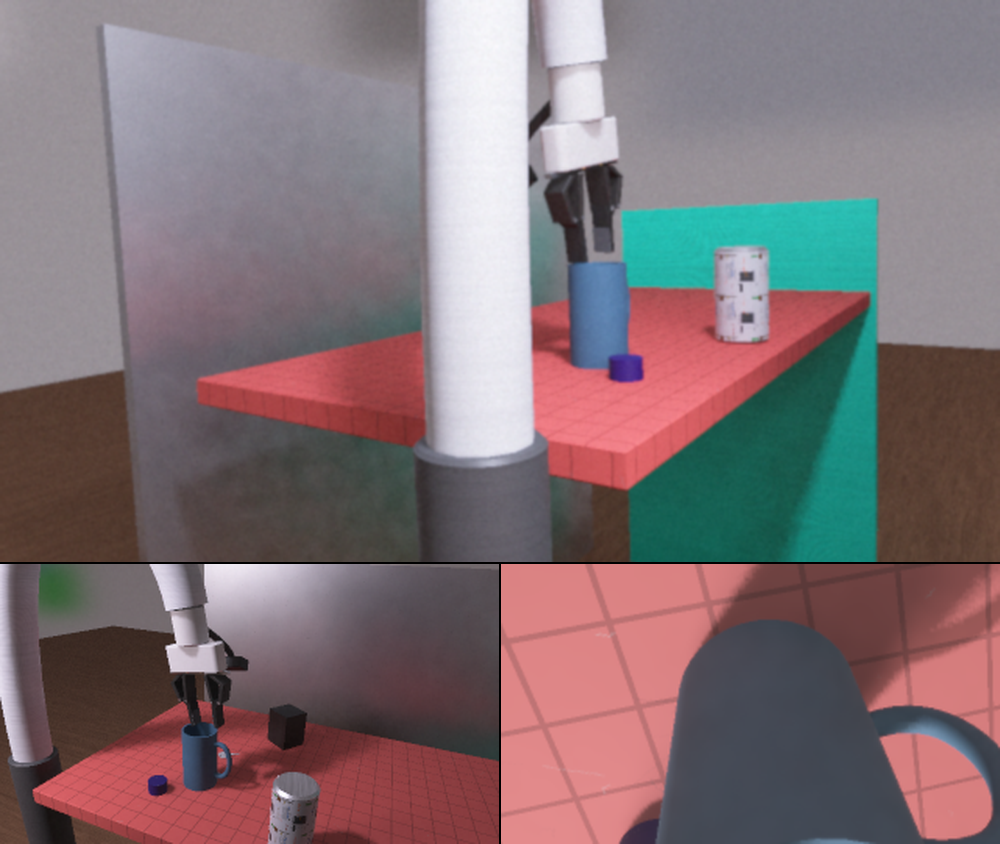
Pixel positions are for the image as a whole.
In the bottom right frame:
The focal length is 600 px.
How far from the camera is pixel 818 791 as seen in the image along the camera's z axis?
127 mm

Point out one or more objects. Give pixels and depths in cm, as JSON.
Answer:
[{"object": "mug", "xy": [803, 788], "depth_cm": 12.7}]

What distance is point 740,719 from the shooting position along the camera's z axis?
15.8cm

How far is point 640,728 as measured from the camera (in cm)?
23.4

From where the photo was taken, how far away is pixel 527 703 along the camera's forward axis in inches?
8.95

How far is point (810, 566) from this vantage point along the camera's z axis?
0.673ft
